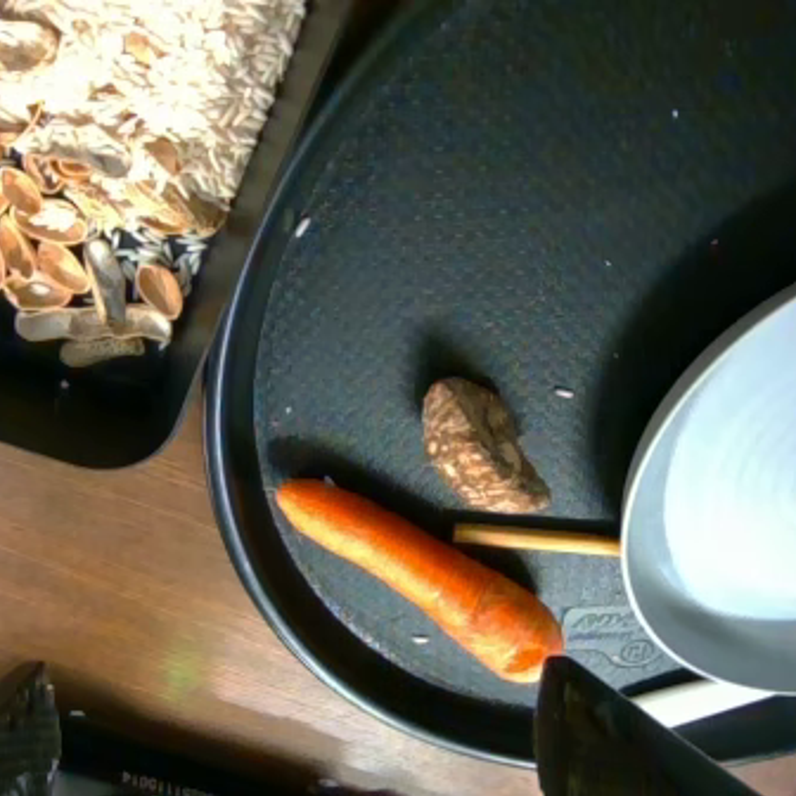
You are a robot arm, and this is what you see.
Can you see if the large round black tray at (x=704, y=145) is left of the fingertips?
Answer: no
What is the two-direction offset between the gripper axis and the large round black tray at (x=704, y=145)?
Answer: 0.117 m to the right; 0.048 m up
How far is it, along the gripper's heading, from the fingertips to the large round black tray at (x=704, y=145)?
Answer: 0.166 m
